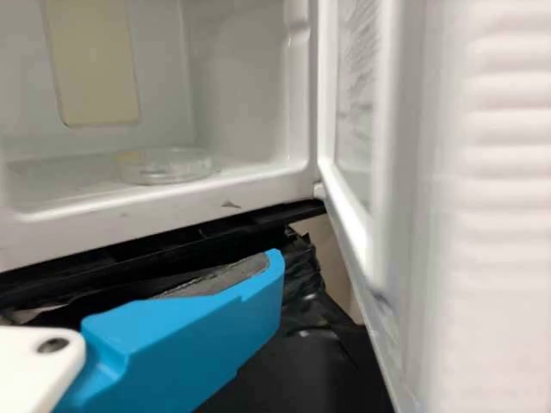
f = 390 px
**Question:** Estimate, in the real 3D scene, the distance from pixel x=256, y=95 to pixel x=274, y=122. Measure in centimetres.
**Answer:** Looks like 4.5 cm.

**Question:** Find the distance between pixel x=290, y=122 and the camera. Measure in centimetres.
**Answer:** 42.7 cm from the camera.

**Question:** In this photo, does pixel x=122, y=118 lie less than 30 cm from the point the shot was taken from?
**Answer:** no

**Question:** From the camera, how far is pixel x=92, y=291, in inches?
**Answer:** Around 12.8 in.

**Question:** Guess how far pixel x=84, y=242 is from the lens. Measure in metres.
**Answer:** Around 0.289 m.

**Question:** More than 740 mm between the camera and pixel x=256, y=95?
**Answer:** no

